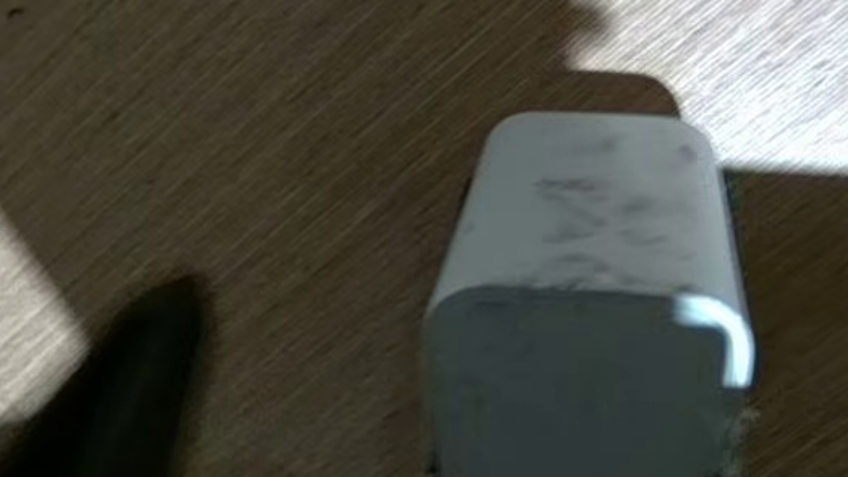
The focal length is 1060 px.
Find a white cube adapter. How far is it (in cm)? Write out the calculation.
Pixel: (588, 319)
Endpoints: (431, 422), (740, 422)
Apparent size = 740 - 431 = 309 px
True size ~ 2.6 cm
Depth = focal length * true size / apparent size = 1060 * 2.6 / 309 = 8.9 cm
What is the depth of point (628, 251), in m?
0.09
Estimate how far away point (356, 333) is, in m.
0.15
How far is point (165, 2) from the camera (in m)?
0.14
